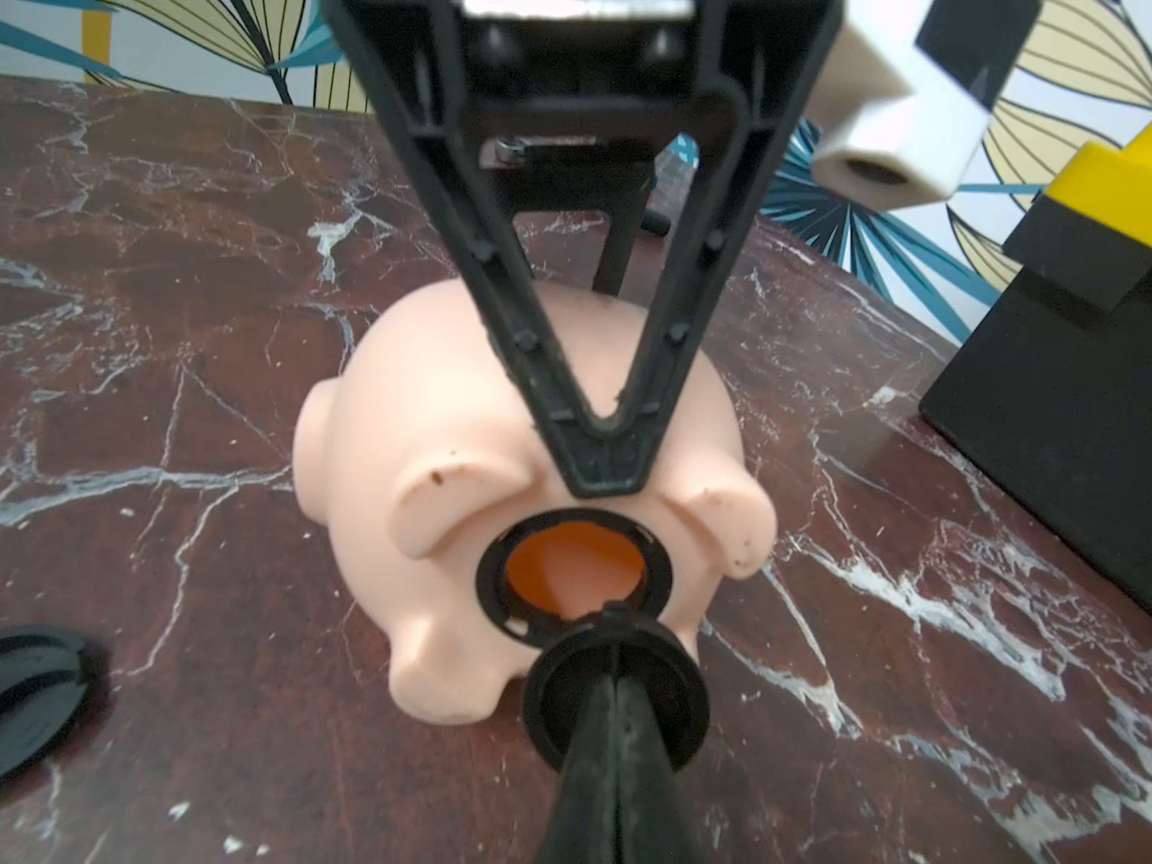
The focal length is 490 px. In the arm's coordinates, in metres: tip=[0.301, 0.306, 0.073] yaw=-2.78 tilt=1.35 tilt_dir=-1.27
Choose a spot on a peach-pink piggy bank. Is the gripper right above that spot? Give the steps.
Peach-pink piggy bank: at (477, 556)
Spot straight below the gripper: (615, 702)
Error right in the image ≈ -0.032 m
Error up in the image ≈ 0.021 m
Image right, in the arm's axes = (cos(yaw), sin(yaw)) = (cos(-2.78), sin(-2.78)) = (-0.935, -0.354)
Image up, in the arm's axes = (-sin(yaw), cos(yaw)) = (0.354, -0.935)
Move = error right × image right + error up × image up = -0.032 × (-0.935, -0.354) + 0.021 × (0.354, -0.935) = (0.037, -0.008) m
New position = tip + move = (0.301, 0.306) + (0.037, -0.008) = (0.338, 0.298) m
Length of the move = √(0.037² + (-0.008)²) = 0.038 m
Lined up (within 0.02 m)? 0.038 ≥ 0.02, so no
